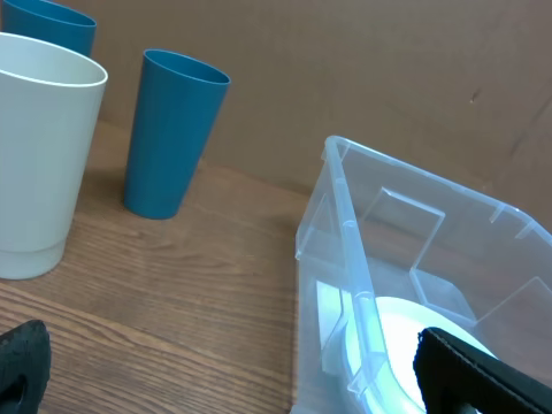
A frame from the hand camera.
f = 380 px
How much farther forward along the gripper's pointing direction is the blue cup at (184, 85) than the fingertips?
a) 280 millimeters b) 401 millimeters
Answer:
a
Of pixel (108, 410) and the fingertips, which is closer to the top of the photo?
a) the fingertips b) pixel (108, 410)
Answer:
a
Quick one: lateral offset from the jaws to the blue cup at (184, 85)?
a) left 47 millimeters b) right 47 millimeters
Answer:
a
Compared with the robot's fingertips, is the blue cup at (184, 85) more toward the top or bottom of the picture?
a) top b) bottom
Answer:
a
